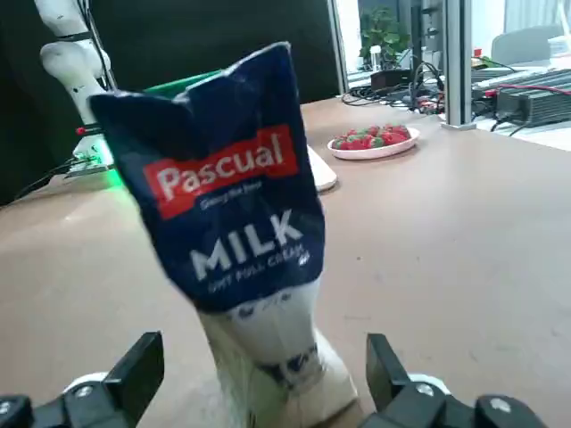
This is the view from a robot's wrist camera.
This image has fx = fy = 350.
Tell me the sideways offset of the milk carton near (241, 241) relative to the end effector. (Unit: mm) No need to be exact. left 8
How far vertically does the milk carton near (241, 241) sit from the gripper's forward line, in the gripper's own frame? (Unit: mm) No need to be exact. up 48
